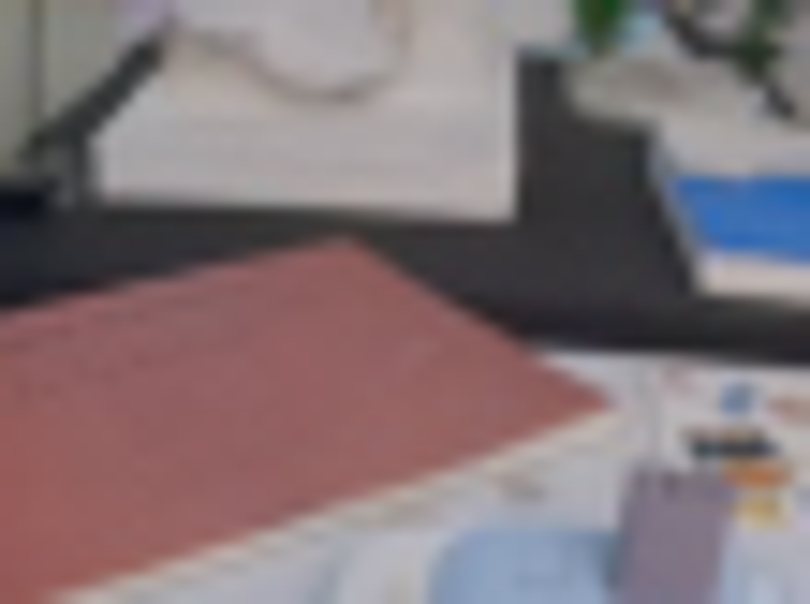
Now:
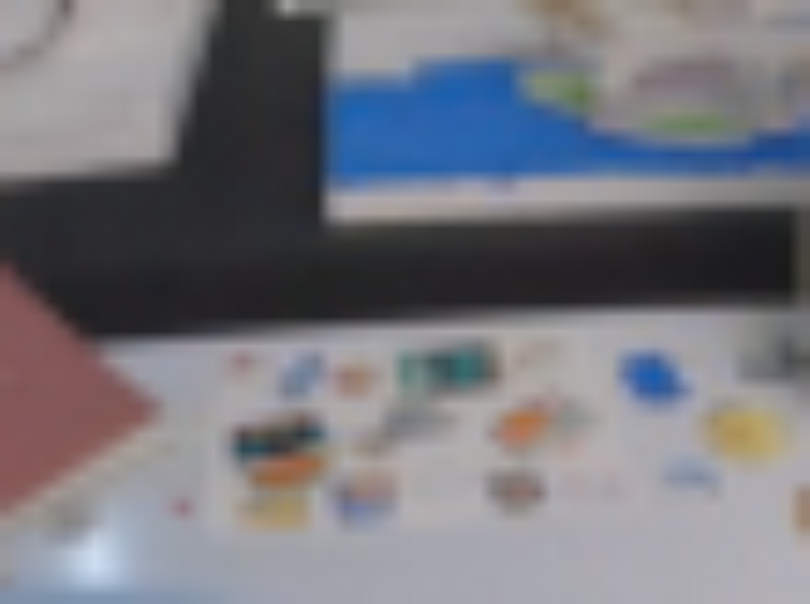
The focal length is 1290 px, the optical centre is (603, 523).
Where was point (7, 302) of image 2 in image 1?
[400, 290]
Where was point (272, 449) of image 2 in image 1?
[730, 455]
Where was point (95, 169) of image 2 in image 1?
[430, 210]
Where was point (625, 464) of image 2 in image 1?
out of view
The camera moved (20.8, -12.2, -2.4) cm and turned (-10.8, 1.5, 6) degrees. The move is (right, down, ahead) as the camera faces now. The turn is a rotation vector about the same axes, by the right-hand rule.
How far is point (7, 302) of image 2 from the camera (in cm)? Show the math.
Match in image 1: (400, 290)
Lens distortion: too large to triangulate
Estimated depth ≈ 72.9 cm
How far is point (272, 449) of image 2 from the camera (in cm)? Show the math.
Match in image 1: (730, 455)
Lens distortion: too large to triangulate
Estimated depth ≈ 65.7 cm
